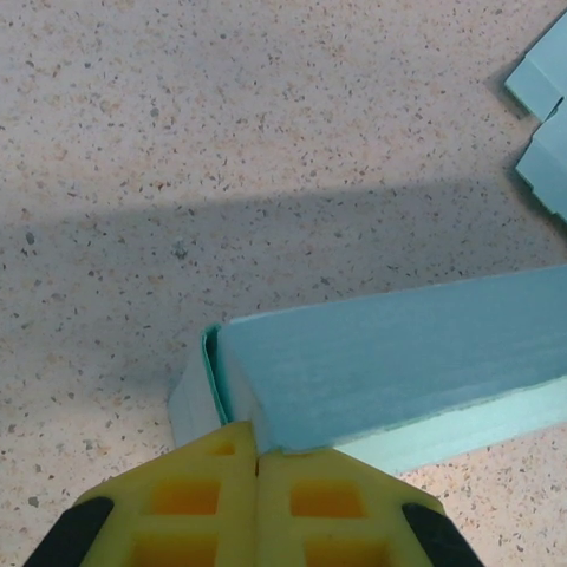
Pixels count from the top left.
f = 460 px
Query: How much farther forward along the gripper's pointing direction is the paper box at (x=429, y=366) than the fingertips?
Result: 0.7 in
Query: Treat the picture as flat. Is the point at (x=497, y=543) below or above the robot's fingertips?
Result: below
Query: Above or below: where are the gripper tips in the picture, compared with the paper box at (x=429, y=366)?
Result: below
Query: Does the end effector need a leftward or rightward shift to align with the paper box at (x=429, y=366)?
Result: right
